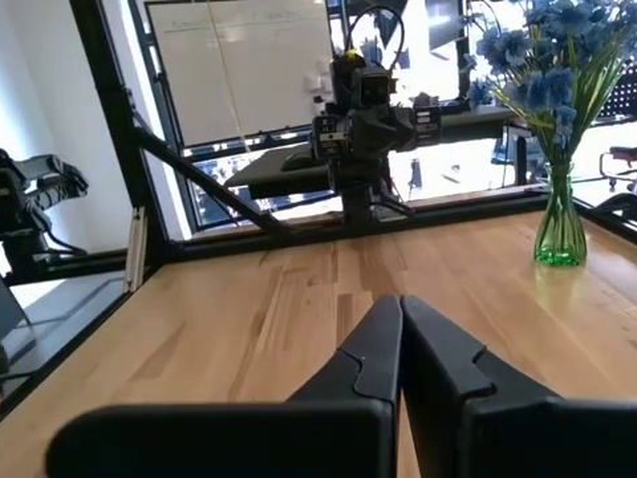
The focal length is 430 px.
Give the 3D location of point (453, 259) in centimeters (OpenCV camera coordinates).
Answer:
(19.3, 2.9, 60.1)

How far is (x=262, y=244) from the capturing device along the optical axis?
77.6cm

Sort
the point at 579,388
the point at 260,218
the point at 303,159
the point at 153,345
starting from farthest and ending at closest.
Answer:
the point at 303,159 → the point at 260,218 → the point at 153,345 → the point at 579,388

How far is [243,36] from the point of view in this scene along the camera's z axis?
292.9 centimetres

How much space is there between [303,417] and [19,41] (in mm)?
3856

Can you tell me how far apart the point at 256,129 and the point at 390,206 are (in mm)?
2507

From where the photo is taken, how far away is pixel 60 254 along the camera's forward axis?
2.766 ft

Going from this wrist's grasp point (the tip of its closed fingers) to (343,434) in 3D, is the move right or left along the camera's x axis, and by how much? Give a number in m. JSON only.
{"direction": "left", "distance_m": 0.020}

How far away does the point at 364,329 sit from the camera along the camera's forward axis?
83mm

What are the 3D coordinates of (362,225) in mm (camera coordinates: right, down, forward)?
(80, -25, 756)

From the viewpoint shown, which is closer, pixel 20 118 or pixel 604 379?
pixel 604 379

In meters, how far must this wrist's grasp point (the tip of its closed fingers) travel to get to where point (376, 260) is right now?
0.541

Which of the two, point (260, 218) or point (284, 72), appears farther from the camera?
point (284, 72)

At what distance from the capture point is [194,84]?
3020 millimetres

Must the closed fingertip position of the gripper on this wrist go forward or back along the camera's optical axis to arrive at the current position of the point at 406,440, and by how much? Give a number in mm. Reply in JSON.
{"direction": "forward", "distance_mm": 201}

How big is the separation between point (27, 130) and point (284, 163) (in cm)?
262.8

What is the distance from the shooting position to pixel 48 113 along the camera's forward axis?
10.506 ft

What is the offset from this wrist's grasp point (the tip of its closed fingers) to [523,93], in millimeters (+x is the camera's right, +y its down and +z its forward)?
(172, -157, 282)

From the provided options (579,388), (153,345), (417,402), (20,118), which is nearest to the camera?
(417,402)

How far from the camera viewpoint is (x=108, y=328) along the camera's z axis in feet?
1.905

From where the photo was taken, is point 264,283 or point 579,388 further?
point 264,283

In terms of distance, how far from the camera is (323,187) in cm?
109.9

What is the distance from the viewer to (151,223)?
76.7 cm

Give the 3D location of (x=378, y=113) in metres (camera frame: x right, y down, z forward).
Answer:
(0.082, -0.169, 0.576)

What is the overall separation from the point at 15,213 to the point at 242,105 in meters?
2.457

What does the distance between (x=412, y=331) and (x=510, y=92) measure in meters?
0.409

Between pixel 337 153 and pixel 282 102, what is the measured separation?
2623 millimetres
